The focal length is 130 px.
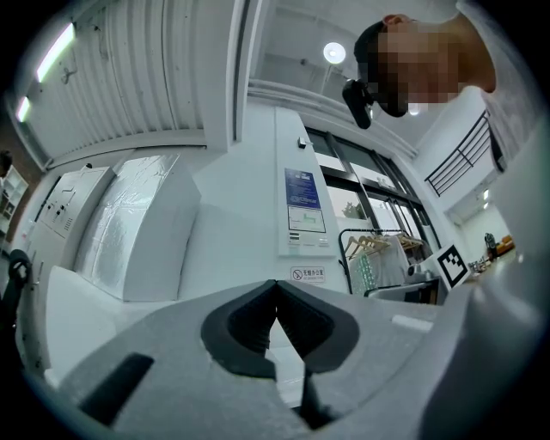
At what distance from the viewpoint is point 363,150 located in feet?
10.98

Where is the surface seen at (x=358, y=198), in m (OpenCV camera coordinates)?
(1.361, -0.323, 1.892)

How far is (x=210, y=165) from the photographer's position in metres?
1.09

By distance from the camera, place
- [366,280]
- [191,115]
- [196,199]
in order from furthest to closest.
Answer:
1. [191,115]
2. [196,199]
3. [366,280]

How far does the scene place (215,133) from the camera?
1036mm

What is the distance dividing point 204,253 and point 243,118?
1366 mm

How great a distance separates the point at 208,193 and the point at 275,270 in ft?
2.46

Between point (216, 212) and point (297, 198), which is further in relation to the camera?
point (297, 198)

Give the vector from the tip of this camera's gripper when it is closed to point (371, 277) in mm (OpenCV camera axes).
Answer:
(129, 31, 40)

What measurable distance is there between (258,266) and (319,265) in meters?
0.42

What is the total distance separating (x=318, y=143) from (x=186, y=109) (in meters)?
2.74

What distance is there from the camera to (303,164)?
1336 millimetres

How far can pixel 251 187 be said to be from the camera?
1.05 metres

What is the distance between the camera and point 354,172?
6.746 feet

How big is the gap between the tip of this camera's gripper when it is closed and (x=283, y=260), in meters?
0.74

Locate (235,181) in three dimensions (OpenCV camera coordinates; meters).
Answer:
(-0.334, -0.306, 1.050)

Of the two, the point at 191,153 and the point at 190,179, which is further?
the point at 191,153

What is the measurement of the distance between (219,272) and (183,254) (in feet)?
0.75

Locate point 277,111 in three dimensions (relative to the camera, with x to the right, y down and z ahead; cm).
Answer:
(3.7, -218.4, 221.3)

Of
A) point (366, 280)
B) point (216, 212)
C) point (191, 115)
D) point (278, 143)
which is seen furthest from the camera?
point (278, 143)

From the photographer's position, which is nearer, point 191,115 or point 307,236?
point 307,236

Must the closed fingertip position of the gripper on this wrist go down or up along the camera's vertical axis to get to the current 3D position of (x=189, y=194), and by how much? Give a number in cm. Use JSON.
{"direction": "up", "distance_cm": 18.7}

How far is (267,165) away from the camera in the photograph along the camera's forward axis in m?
1.24

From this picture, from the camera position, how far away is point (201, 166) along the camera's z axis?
1.06m

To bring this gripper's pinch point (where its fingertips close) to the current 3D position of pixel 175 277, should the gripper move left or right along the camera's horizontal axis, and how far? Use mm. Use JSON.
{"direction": "left", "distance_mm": 514}

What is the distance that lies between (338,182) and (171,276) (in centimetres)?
217.9

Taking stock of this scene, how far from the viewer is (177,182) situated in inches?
20.89
